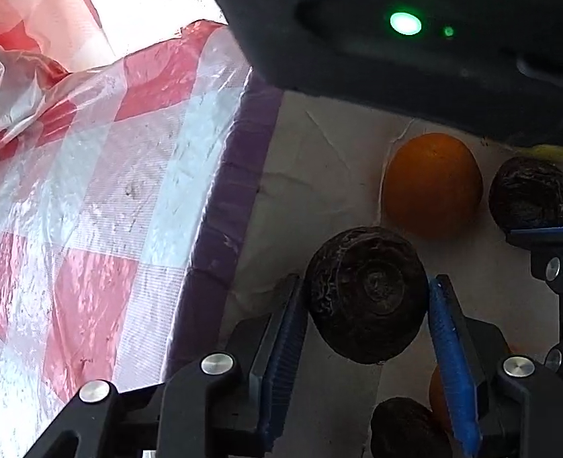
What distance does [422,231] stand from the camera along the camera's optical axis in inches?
6.56

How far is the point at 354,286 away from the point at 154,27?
3.138 ft

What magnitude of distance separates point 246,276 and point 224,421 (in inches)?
1.76

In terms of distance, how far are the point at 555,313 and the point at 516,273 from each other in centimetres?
2.5

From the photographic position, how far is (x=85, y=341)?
12.5 centimetres

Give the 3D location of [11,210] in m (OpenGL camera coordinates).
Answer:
(-0.172, 0.006, -0.221)

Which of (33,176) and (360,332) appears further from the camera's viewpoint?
(33,176)

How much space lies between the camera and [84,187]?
0.161 m

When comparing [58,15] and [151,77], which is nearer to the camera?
[151,77]

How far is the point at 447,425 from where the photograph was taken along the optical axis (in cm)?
13.0

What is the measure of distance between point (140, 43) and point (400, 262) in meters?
0.936

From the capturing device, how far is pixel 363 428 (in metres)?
0.164

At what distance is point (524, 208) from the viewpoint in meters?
0.141

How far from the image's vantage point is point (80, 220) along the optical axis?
15.4 centimetres

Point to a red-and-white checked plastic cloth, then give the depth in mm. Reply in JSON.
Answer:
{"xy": [28, 245], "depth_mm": 183}

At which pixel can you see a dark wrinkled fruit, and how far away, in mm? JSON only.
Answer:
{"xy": [364, 312], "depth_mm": 113}

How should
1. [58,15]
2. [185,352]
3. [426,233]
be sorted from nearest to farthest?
[185,352]
[426,233]
[58,15]

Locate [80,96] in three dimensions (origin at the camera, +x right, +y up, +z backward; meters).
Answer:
(-0.112, 0.067, -0.198)

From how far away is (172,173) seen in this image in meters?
0.126
